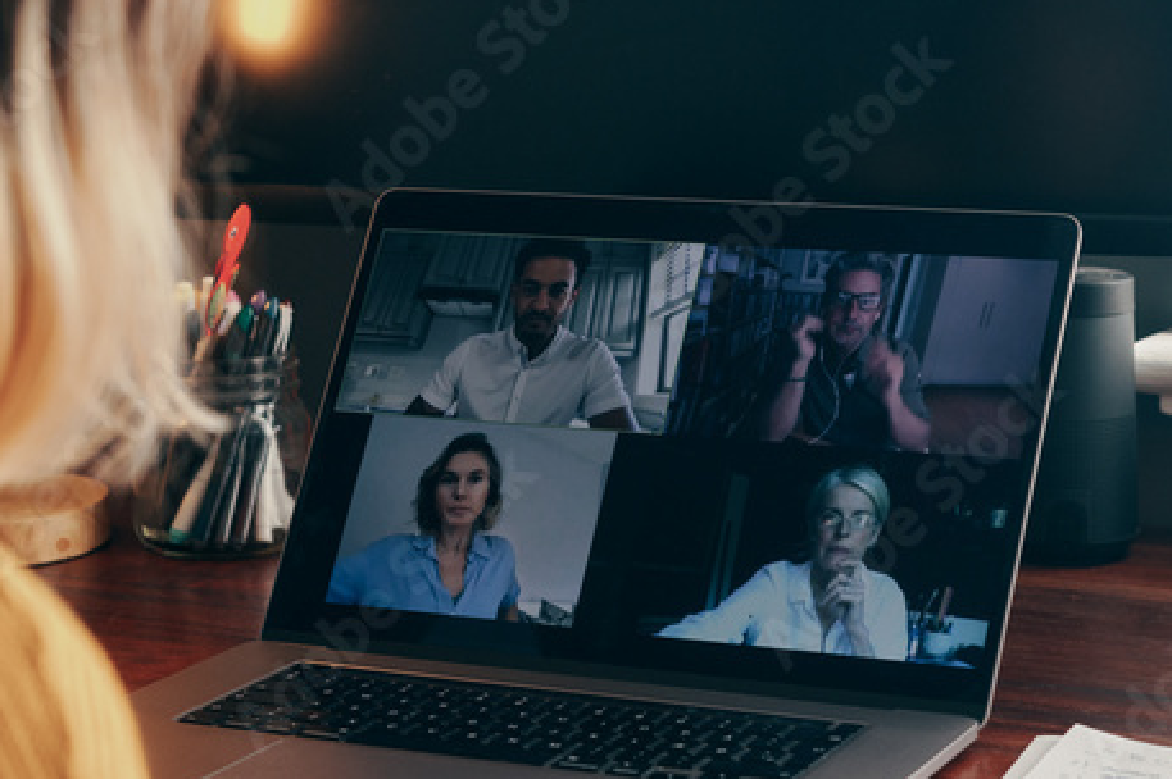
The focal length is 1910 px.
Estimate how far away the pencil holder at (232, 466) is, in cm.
119.6
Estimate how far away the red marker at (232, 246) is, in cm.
124.1
